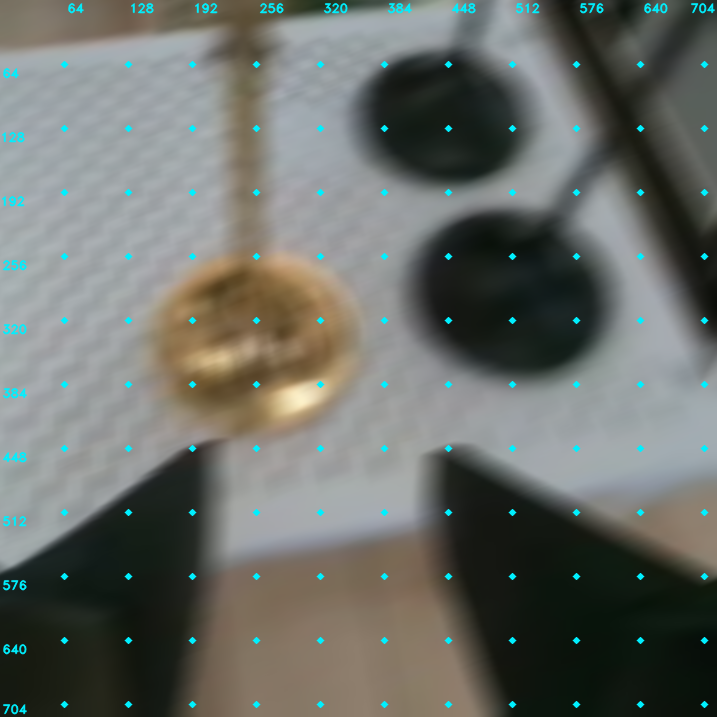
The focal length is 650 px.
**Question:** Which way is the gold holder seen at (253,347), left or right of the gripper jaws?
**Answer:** left

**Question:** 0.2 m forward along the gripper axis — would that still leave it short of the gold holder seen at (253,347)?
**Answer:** no

